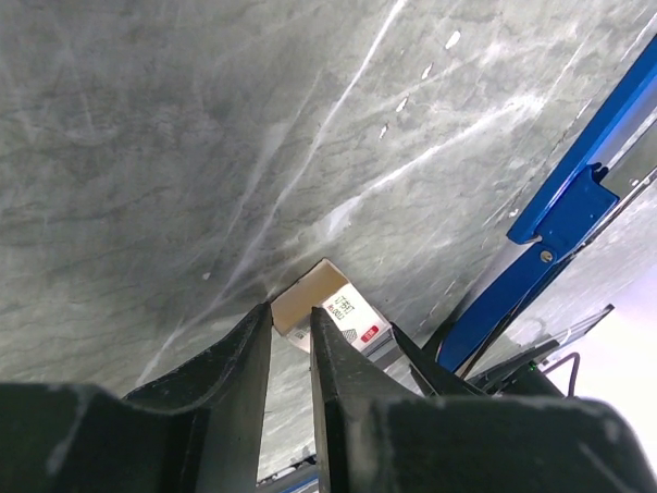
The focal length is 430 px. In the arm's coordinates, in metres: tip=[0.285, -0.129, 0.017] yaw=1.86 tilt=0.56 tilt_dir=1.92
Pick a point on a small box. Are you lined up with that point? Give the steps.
Small box: pixel (324, 287)
Spot straight below the gripper: (289, 312)
Offset right in the image ~ 0.014 m
Offset up in the image ~ 0.005 m
Image right, in the arm's axes = (cos(yaw), sin(yaw)) = (cos(1.86), sin(1.86)) = (-0.285, 0.958)
Image up, in the arm's axes = (-sin(yaw), cos(yaw)) = (-0.958, -0.285)
Move = offset right * image right + offset up * image up = 0.014 * (-0.285, 0.958) + 0.005 * (-0.958, -0.285) = (-0.009, 0.012) m
New position = tip + move = (0.285, -0.129) + (-0.009, 0.012) = (0.276, -0.117) m
Distance to move = sqrt((-0.009)**2 + 0.012**2) = 0.015 m
Lined up (within 0.02 m)? 0.015 < 0.02, so yes
